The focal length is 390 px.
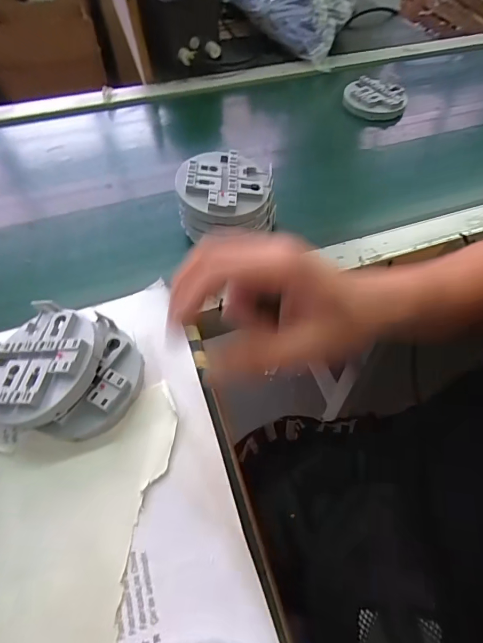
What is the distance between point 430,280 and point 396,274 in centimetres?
3.2

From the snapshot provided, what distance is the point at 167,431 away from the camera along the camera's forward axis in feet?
1.10

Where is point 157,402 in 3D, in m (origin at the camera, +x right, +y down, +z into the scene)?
(-0.072, 0.068, 0.348)

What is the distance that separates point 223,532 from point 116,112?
0.64 metres

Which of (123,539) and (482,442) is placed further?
(482,442)

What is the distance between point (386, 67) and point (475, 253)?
1.902 ft

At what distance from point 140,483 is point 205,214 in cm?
25.3

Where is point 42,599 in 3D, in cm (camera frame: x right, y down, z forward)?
(-13.4, 18.7, 28.9)

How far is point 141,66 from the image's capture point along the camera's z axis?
0.62 meters

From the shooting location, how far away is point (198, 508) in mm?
305

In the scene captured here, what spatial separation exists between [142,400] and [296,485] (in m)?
0.26

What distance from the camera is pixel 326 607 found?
1.401ft

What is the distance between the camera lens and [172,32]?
1.992ft

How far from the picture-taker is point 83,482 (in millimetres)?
323

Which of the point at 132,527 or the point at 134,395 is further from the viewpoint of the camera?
the point at 134,395

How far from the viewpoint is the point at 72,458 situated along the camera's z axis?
330 mm

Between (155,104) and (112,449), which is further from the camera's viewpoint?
(155,104)

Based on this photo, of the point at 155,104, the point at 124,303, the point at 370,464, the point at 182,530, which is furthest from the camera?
the point at 155,104

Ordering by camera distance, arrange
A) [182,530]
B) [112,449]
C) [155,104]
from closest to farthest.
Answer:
1. [182,530]
2. [112,449]
3. [155,104]

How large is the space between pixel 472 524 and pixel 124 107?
28.34 inches

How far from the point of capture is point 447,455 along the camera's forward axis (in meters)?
0.37

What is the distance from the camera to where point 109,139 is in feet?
2.21

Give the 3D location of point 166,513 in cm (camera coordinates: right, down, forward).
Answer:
(-5.5, 14.1, 30.6)
